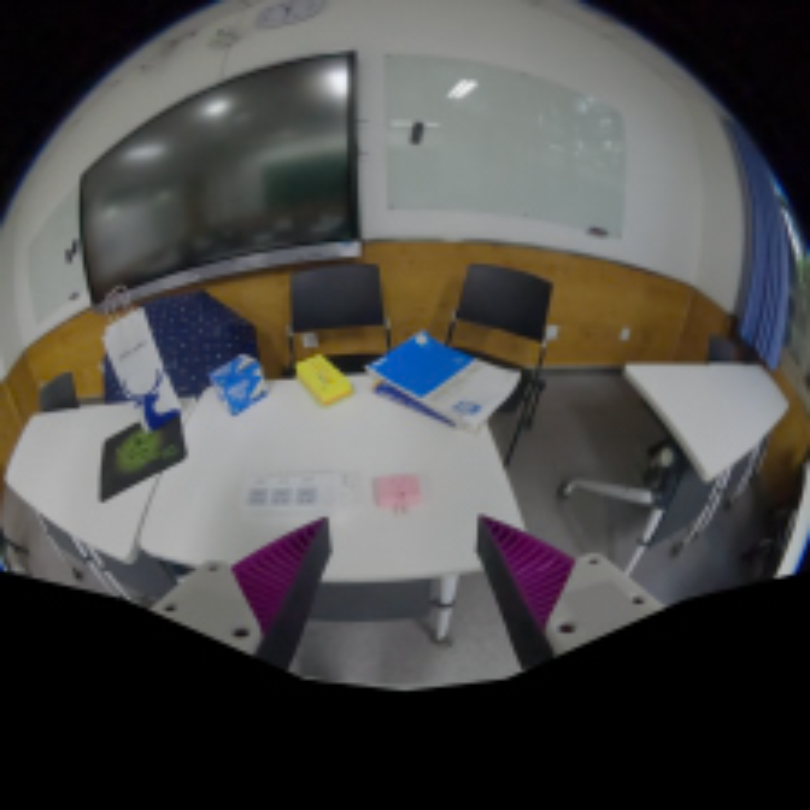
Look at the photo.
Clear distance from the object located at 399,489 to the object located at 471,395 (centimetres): 15
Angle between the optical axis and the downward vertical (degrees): 50
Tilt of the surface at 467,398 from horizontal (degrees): 7
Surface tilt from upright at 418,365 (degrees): 87
